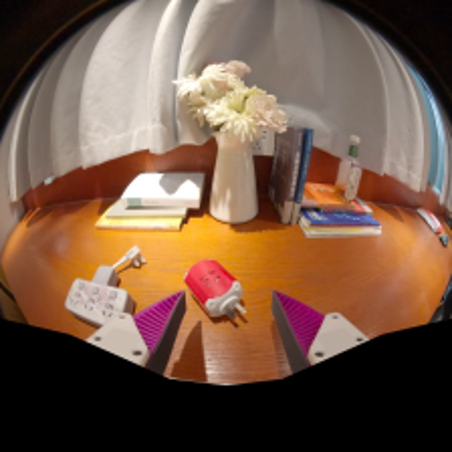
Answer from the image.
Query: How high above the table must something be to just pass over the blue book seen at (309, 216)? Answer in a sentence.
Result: Measured up from the table, the highest point of the blue book seen at (309, 216) is at 2.8 cm.
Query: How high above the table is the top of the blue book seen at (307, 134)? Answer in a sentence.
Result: Measured up from the table, the highest point of the blue book seen at (307, 134) is at 23.5 cm.
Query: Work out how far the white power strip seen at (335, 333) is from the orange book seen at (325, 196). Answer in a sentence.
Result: The distance from the white power strip seen at (335, 333) to the orange book seen at (325, 196) is 47.3 cm.
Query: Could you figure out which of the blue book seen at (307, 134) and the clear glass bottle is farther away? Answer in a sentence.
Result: As for the blue book seen at (307, 134) and the clear glass bottle, the farther away is the clear glass bottle.
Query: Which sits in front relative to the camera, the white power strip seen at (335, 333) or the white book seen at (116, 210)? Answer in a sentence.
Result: Looking at the white power strip seen at (335, 333) and the white book seen at (116, 210), the camera sits closer to the white power strip.
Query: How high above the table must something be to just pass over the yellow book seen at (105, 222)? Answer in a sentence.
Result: The top of the yellow book seen at (105, 222) is 1.9 cm above the table.
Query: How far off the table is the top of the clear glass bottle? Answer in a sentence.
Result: The top of the clear glass bottle is 21.5 cm above the table.
